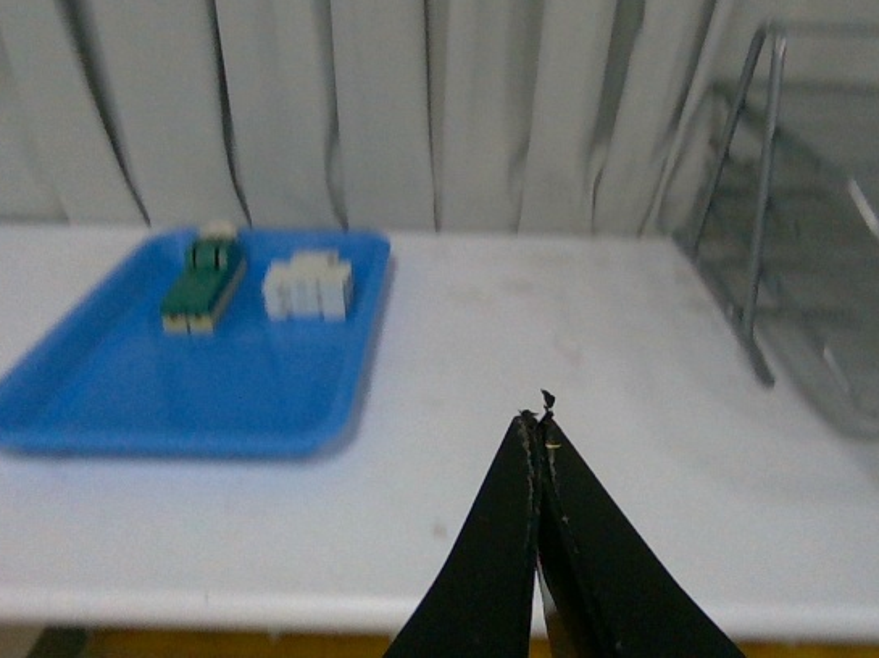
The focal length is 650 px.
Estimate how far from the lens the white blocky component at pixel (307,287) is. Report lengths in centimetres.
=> 58.5
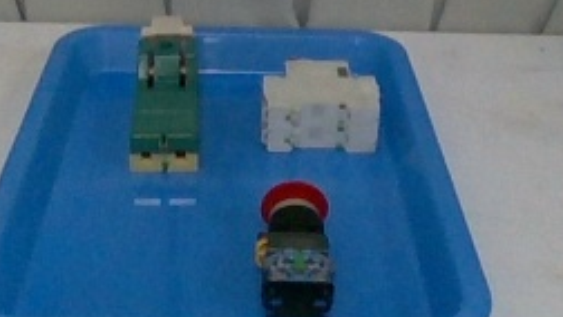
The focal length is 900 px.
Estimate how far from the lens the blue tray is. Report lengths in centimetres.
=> 50.2
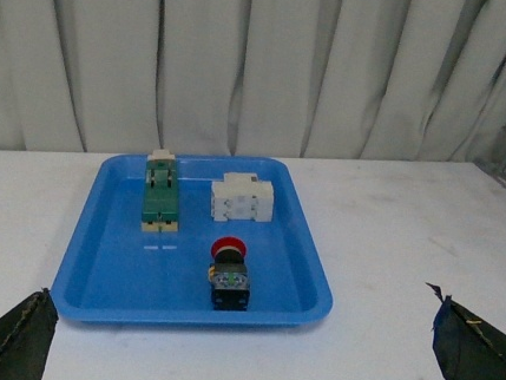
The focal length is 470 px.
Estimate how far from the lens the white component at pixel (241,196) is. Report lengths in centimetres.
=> 57.9
